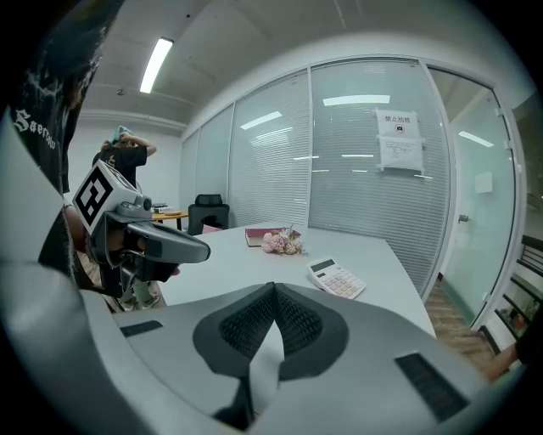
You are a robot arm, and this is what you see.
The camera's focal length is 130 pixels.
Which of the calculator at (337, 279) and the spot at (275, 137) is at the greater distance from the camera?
the spot at (275, 137)

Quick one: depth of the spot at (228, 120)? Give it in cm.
157.9 cm

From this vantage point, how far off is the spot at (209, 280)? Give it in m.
0.329 m

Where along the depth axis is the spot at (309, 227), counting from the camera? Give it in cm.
108.5 cm

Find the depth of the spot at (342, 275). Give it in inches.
13.0 in

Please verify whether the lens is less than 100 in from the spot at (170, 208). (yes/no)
yes

